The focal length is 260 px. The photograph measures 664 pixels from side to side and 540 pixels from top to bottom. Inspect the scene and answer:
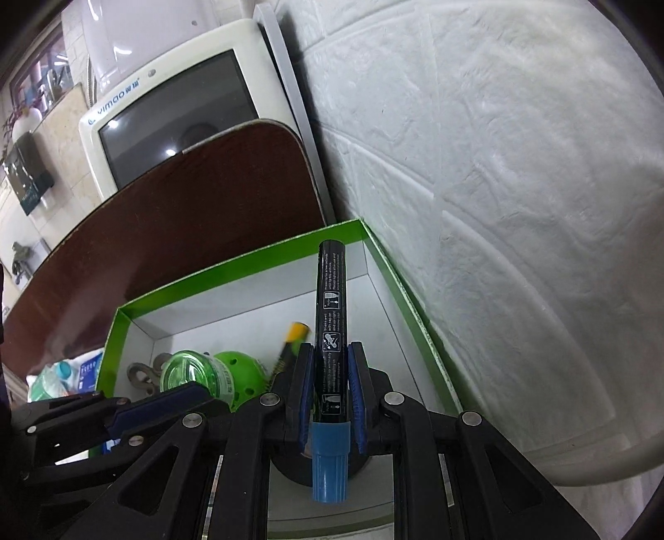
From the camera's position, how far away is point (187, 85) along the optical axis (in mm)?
150

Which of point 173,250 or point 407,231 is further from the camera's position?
point 173,250

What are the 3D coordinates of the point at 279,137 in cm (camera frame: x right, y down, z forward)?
(-3.8, -10.9, 16.6)

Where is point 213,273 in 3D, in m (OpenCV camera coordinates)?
(-0.102, -0.009, 0.206)

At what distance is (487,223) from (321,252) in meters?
0.092

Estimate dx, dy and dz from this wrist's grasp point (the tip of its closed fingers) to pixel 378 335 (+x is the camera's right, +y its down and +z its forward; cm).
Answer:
(3.7, 0.5, 7.3)

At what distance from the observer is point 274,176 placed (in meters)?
0.185

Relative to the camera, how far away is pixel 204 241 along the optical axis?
20.4cm

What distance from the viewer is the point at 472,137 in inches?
2.14

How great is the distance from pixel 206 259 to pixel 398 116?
197 millimetres

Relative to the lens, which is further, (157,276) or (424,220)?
(157,276)

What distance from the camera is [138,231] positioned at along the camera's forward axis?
17.4 centimetres

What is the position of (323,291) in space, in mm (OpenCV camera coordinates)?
(-3, 4, 126)

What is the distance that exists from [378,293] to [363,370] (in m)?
0.138

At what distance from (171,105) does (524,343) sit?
288 mm

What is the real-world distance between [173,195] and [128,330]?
157mm

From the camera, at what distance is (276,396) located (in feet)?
0.257

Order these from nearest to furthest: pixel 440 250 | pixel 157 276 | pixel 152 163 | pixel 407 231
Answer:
1. pixel 440 250
2. pixel 407 231
3. pixel 152 163
4. pixel 157 276

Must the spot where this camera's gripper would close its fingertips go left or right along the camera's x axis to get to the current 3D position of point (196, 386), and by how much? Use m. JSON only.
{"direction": "left", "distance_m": 0.064}

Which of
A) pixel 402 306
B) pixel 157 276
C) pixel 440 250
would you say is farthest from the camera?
pixel 157 276

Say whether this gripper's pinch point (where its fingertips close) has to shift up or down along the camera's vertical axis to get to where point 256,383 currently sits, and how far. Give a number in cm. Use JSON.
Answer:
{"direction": "down", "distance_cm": 2.9}

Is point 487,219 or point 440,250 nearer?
point 487,219

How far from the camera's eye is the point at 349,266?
0.235 m

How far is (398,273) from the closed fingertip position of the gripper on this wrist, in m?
0.072

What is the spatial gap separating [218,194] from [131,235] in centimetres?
9.2

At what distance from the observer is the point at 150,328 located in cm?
23.2

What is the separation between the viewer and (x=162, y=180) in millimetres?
156
